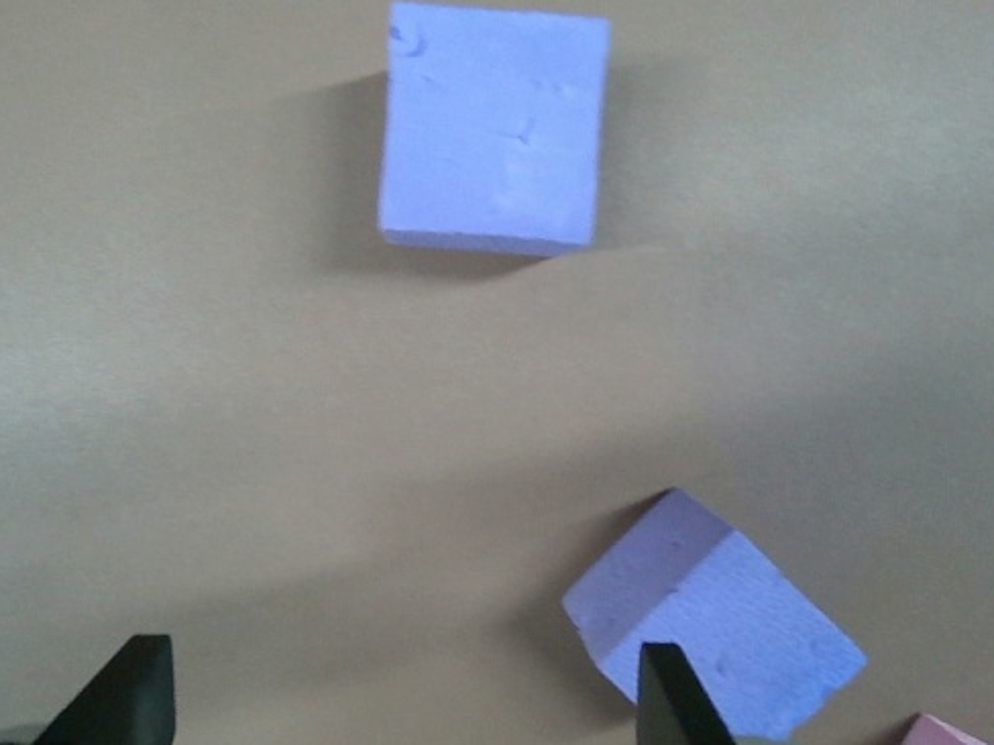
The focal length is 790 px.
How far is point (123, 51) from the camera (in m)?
0.267
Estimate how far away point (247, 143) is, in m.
0.271
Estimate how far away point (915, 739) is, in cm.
29.4
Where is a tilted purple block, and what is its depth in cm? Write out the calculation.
Pixel: (715, 613)
Edge pixels: (612, 545), (797, 726)
Apparent span = sqrt((797 - 612)^2 + (726 - 545)^2) = 259 px
Real span: about 8.0 cm
Distance from the camera = focal length * real span / apparent span = 790 * 8.0 / 259 = 24.4 cm
